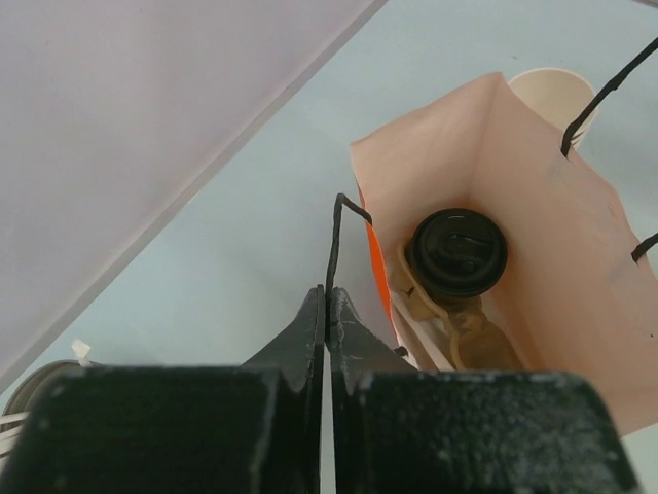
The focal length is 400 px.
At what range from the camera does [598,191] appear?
0.773 feet

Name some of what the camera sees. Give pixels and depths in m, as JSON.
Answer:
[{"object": "takeout coffee", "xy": [455, 252], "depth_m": 0.370}]

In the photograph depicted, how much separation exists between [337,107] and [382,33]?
157 mm

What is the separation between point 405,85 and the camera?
23.51 inches

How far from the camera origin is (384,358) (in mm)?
83

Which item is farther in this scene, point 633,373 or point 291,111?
point 291,111

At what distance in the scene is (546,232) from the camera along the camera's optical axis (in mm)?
305

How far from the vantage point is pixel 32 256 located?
490 millimetres

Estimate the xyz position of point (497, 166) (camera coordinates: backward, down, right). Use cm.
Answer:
(-32.1, -6.7, 13.2)

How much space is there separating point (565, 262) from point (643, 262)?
0.076 metres

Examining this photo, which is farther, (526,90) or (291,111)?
(291,111)

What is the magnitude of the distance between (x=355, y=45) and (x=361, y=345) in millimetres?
657

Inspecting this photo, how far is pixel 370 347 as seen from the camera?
90 mm

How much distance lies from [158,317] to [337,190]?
29.5 centimetres

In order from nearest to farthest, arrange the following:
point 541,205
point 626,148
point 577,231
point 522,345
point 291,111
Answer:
point 577,231 → point 541,205 → point 522,345 → point 626,148 → point 291,111

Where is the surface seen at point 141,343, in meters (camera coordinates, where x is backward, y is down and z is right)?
(-0.526, 0.122, -0.252)

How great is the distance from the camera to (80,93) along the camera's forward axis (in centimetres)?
42.3

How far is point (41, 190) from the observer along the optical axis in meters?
0.452
